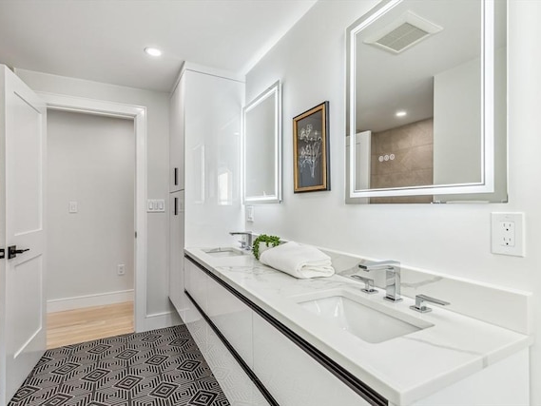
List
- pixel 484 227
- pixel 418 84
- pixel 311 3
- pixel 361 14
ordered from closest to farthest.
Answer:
pixel 484 227 → pixel 418 84 → pixel 361 14 → pixel 311 3

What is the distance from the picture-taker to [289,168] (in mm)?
1875

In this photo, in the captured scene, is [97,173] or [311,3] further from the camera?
[97,173]

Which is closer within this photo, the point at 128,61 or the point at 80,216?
the point at 128,61

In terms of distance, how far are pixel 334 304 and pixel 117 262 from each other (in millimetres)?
3062

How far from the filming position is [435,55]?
1.04m

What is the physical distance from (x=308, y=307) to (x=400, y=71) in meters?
0.96

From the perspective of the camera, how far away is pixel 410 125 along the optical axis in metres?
1.11

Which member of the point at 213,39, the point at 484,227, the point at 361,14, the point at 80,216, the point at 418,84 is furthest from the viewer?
the point at 80,216

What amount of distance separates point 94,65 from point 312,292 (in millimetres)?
2351

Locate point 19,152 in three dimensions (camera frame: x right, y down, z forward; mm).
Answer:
(-1600, -321, 1868)

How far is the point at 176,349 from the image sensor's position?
2378 mm

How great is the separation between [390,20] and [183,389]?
2256 mm

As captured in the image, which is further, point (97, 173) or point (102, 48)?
point (97, 173)

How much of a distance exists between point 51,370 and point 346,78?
8.72 feet

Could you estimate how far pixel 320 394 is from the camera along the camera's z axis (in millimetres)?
726

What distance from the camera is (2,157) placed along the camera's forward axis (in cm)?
167

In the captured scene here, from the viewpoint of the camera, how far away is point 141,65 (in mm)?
2285

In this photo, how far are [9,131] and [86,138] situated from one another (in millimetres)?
1692

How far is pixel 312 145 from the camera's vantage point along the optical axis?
1.63m

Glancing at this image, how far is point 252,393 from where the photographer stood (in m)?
1.09

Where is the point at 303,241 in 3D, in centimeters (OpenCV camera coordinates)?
(19, 22, 172)

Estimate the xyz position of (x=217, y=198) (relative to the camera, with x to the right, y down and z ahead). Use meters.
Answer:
(-0.43, -0.04, 2.38)
